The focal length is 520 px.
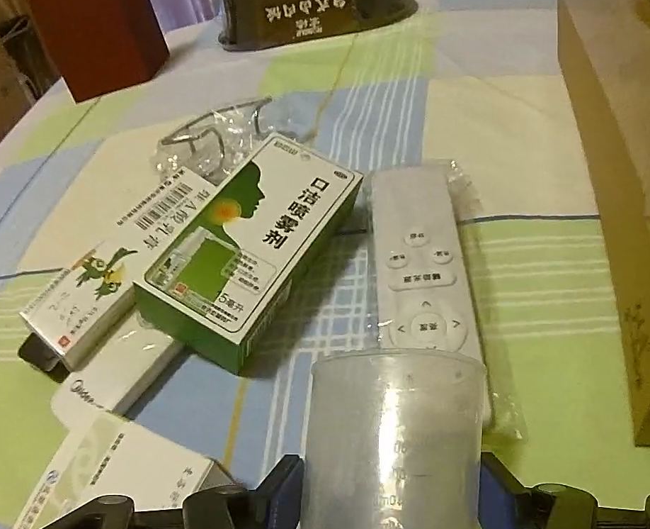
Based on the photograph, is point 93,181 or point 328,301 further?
point 93,181

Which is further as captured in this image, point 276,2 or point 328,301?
point 276,2

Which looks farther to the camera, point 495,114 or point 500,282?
point 495,114

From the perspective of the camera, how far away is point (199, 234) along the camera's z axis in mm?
229

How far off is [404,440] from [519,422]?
0.086m

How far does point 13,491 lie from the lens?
20.6 centimetres

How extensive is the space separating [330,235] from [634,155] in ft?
0.479

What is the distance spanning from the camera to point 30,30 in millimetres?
1441

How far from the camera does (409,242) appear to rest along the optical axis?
23.4cm

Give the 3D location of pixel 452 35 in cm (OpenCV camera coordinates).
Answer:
(10.8, -21.0, 44.0)

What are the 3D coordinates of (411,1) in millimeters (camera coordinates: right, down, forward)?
(82, -279, 504)

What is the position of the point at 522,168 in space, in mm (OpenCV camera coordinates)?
(110, -57, 284)

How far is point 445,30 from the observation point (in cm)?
45.4

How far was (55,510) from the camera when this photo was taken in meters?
0.166

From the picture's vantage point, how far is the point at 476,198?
0.273m

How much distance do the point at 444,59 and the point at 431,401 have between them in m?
0.360

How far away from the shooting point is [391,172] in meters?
0.270

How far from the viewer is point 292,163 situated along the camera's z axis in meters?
0.261

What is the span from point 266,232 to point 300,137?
0.466ft

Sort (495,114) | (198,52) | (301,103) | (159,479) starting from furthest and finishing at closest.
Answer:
1. (198,52)
2. (301,103)
3. (495,114)
4. (159,479)

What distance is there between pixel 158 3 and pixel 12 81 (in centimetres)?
48.4

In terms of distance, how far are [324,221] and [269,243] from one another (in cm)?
2.9

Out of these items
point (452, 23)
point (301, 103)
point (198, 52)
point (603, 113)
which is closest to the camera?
point (603, 113)
